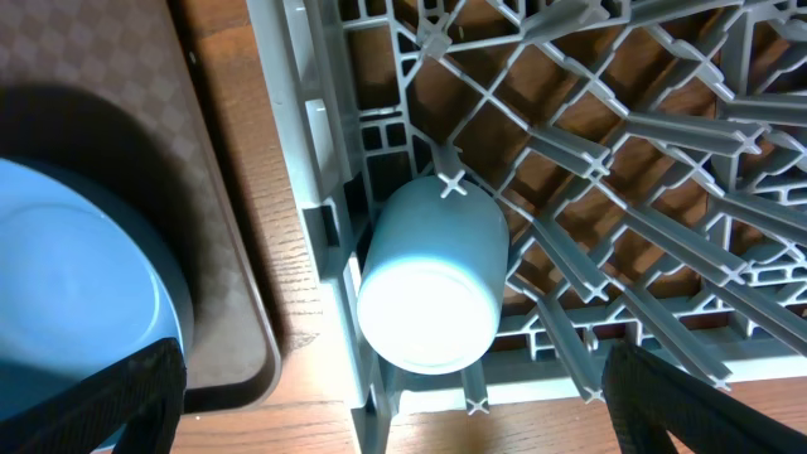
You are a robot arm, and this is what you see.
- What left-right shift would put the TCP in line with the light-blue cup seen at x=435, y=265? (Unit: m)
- Right: 0.013 metres.
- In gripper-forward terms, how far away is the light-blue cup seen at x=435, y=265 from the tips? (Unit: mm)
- Approximately 60 millimetres.
